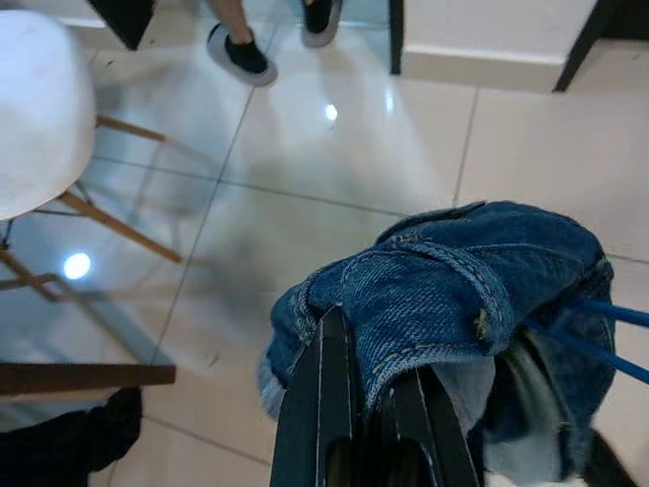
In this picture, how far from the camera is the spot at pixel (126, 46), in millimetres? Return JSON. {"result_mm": 1133}
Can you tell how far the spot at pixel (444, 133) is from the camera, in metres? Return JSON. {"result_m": 0.900}
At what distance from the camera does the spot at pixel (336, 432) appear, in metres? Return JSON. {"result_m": 0.067}
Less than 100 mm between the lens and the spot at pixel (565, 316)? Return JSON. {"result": false}
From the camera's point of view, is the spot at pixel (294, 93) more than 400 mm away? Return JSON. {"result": true}
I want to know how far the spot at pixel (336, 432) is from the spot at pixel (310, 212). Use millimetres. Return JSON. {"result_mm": 856}
